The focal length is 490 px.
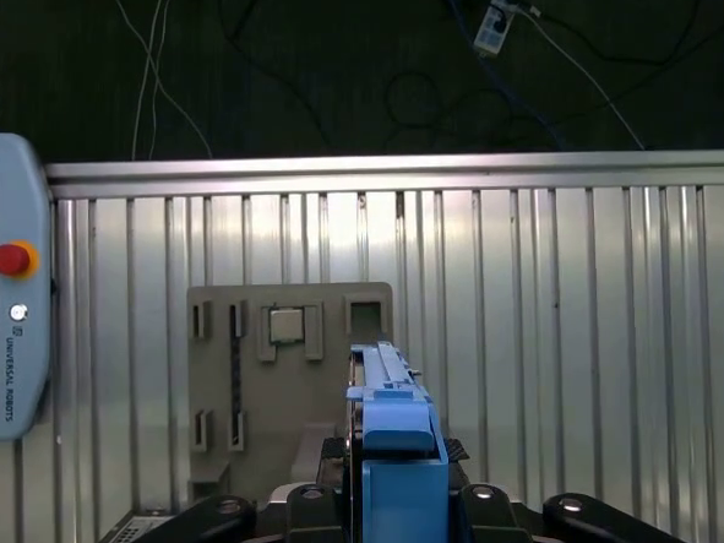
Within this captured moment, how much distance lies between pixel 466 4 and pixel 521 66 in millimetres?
233

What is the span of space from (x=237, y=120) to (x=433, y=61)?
566mm

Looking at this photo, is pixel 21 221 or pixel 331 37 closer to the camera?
pixel 21 221

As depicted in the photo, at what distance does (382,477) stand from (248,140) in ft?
4.318

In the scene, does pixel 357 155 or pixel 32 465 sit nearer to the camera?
pixel 32 465

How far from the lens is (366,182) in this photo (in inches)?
20.03

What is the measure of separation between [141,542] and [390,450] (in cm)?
5.8

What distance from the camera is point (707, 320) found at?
1.690 feet

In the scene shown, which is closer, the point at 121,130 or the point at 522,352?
the point at 522,352

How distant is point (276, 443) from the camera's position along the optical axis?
1.603ft

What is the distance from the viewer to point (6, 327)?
0.459 metres

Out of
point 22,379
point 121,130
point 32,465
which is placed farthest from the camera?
point 121,130

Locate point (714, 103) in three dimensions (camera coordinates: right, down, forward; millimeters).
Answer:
(1010, -481, 1389)

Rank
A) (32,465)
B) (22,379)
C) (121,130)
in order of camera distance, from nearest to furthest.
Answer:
(22,379)
(32,465)
(121,130)

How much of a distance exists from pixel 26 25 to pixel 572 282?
5.166 ft

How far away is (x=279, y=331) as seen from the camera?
48.2cm

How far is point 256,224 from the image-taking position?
1.655 feet

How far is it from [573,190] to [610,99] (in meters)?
1.064

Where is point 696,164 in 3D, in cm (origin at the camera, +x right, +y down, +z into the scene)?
(35.8, -11.4, 51.9)

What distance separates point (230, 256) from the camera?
50.3 centimetres

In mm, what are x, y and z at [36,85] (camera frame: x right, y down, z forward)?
(-901, -515, 1323)

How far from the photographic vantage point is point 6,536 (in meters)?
0.487

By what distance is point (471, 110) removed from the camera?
4.437ft
